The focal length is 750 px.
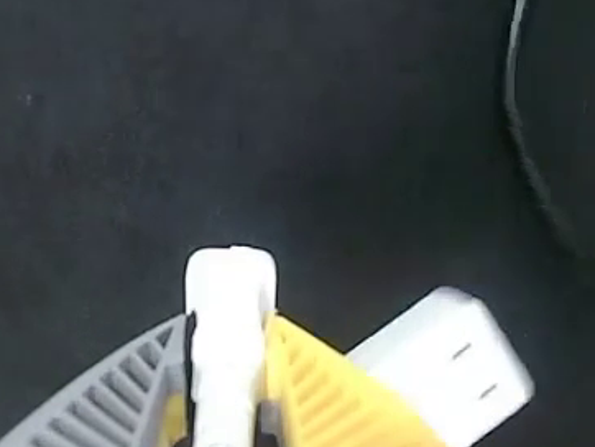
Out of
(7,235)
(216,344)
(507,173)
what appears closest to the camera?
(216,344)

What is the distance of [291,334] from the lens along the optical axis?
0.132 metres

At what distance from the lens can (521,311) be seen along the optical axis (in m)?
0.204

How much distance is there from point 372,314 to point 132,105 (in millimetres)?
79

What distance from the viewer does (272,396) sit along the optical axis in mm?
121

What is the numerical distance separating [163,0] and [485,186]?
0.306 ft

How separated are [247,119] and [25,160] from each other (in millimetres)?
52

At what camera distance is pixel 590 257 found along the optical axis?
0.208m

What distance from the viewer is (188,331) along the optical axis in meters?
0.128

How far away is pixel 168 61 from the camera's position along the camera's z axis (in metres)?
0.173

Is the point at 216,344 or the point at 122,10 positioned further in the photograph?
the point at 122,10

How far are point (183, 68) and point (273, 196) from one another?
0.037 metres

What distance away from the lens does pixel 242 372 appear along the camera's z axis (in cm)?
12.2

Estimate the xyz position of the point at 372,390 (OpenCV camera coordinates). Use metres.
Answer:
(0.011, 0.025, 0.115)

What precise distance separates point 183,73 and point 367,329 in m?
0.079

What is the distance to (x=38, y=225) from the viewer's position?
0.551ft

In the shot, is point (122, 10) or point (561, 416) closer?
point (122, 10)

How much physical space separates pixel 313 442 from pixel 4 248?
97 mm

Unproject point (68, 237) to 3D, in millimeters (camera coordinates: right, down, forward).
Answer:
(-53, 3, 170)

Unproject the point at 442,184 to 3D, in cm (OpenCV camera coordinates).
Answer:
(3.7, -1.0, 19.4)

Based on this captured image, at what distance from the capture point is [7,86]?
0.538 feet

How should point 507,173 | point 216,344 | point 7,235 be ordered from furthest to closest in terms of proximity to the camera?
point 507,173, point 7,235, point 216,344

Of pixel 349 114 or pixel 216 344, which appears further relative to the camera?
pixel 349 114
